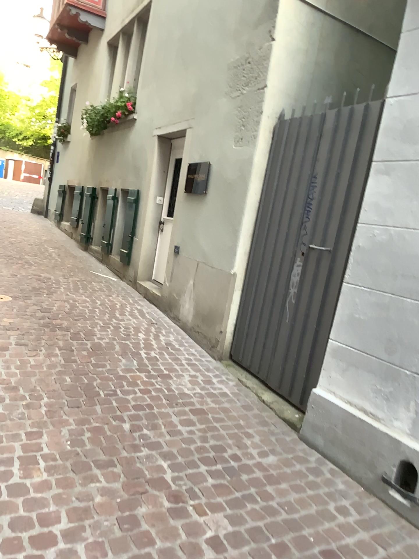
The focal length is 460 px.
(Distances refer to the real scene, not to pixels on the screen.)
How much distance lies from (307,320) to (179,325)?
6.31 ft

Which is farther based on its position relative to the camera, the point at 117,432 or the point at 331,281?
the point at 331,281

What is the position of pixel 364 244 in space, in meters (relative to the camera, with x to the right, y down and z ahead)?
(0.89, -0.16, 2.62)

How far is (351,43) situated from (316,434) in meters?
3.28

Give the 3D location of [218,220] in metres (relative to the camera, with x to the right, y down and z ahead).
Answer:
(0.09, -0.48, 4.17)

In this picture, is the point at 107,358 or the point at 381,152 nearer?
the point at 381,152

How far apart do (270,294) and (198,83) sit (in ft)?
8.52

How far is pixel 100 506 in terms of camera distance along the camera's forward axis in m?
1.93

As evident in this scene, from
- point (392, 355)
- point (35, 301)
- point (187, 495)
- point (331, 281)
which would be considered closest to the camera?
point (187, 495)

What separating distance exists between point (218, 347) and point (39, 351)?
4.71 ft

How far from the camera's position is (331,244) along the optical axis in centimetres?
302

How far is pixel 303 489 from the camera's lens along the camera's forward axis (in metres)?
2.32

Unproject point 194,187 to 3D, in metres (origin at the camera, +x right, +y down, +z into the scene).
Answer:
(-0.15, -0.86, 4.62)

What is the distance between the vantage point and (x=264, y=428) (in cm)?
289

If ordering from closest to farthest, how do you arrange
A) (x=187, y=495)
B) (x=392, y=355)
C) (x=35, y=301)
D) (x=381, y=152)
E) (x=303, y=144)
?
(x=187, y=495) → (x=392, y=355) → (x=381, y=152) → (x=303, y=144) → (x=35, y=301)

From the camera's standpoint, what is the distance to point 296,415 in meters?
3.07

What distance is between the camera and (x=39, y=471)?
208 cm

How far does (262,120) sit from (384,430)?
249 centimetres

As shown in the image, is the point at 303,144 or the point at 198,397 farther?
the point at 303,144

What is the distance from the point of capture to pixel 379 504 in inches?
90.9

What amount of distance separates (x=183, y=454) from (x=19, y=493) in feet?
2.74

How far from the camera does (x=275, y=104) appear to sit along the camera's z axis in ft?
12.3

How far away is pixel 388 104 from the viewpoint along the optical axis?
2551 mm
